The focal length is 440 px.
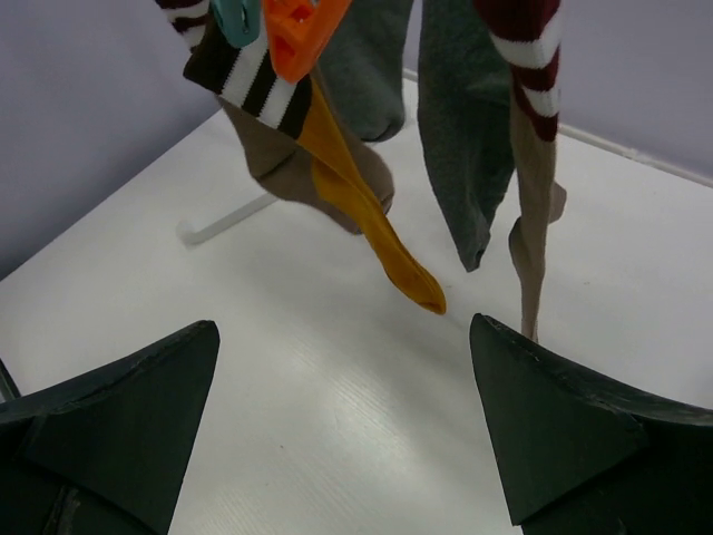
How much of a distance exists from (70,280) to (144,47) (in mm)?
361

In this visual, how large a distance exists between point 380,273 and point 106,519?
1.460ft

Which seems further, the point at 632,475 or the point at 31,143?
the point at 31,143

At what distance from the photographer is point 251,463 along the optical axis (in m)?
0.425

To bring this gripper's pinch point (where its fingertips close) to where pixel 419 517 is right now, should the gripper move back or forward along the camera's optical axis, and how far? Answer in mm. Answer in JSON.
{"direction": "forward", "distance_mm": 225}

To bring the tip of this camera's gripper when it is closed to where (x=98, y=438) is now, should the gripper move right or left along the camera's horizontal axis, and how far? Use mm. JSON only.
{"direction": "left", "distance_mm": 43}

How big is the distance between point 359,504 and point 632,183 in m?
0.477

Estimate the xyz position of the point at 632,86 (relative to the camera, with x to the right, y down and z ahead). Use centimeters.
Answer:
(32.8, -22.1, 52.1)

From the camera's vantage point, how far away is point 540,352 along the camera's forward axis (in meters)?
0.107

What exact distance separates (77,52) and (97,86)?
0.049m

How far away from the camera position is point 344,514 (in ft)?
1.266

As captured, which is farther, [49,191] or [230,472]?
[49,191]

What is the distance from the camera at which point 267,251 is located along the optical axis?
570mm

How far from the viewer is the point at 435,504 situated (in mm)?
378

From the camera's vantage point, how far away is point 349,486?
398 millimetres

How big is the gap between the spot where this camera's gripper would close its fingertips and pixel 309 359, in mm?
339

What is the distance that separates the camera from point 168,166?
707mm

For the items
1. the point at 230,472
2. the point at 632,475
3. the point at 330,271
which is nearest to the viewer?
the point at 632,475

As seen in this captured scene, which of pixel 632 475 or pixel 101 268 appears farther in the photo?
pixel 101 268

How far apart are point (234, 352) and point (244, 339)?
0.061 feet

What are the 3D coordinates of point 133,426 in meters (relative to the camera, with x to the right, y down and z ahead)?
(-0.048, 0.033, 0.094)

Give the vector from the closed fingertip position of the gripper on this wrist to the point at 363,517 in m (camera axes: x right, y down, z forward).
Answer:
(0.010, 0.197, 0.233)

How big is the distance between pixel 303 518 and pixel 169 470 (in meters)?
0.327

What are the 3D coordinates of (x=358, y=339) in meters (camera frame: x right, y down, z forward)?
(0.000, 0.075, 0.478)

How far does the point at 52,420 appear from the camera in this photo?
0.070m

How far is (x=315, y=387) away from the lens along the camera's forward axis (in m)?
0.456

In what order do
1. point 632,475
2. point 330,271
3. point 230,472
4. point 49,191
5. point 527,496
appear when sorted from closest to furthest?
point 632,475 < point 527,496 < point 230,472 < point 330,271 < point 49,191
